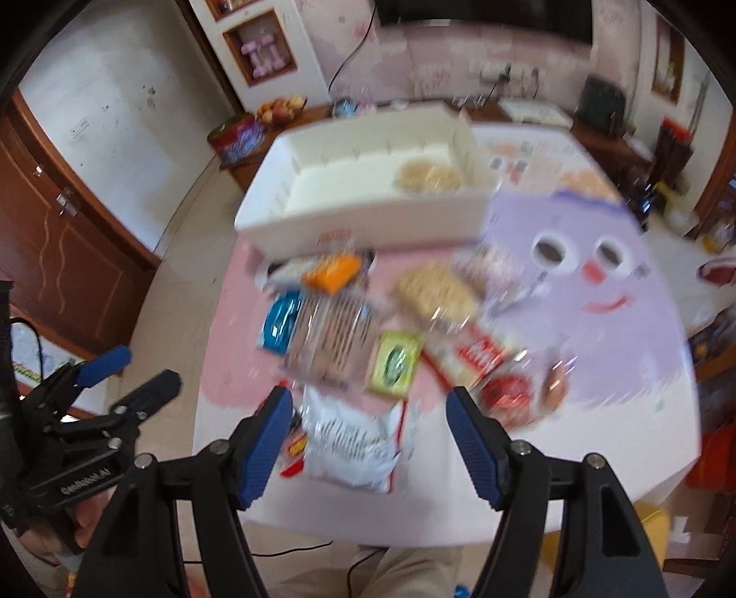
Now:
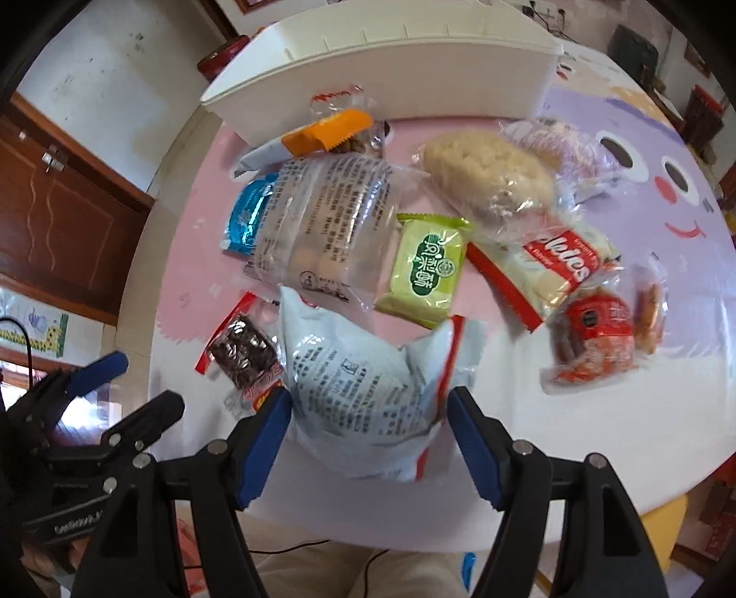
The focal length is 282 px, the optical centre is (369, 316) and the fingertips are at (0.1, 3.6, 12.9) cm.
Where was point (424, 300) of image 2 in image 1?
[390, 389]
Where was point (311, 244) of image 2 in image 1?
[325, 355]
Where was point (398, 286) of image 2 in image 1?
[376, 381]
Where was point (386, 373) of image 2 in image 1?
[369, 430]
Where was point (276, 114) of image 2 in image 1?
[292, 242]
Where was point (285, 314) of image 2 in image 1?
[310, 401]
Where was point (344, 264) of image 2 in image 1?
[344, 368]
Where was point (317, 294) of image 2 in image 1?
[329, 386]
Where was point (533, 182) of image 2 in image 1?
[461, 309]
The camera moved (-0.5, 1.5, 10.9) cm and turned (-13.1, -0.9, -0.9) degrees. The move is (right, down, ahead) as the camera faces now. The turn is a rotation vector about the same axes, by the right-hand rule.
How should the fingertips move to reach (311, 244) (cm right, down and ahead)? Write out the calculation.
In image 1: (325, 355)
Lens distortion: small
With the camera's turn undone = (325, 355) rotated by (13.1, 0.9, 0.9) degrees = (330, 290)
Disparity in y = 290 - 244 = 46 px
Pixels from centre = 290 - 316 = -26 px
Depth = (focal length × move down - pixels from centre × move ahead) / disparity = (282 × 1.5 - (-26) × 10.9) / 46 = (423 - (-283.4)) / 46 = 706.4 / 46 = 15.4 cm
Right of the camera ≈ -3.3 cm
Down from the camera ≈ -4.1 cm
Offset = (right, down, depth) - fingertips = (-3.3, -4.1, 15.4) - (0.1, 3.6, 12.9) = (-3.4, -7.7, 2.5) cm
Would closing now pinch that exact spot? no
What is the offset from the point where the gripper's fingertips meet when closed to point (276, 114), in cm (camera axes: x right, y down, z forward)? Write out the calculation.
In image 1: (292, 242)
Lens distortion: too large to triangulate
Depth ≈ 19.2 cm
Right of the camera ≈ -8.2 cm
Down from the camera ≈ -17.9 cm
Offset = (right, down, depth) - fingertips = (-8.2, -17.9, 19.2) - (0.1, 3.6, 12.9) = (-8.3, -21.5, 6.3) cm
Would closing now pinch that exact spot? no
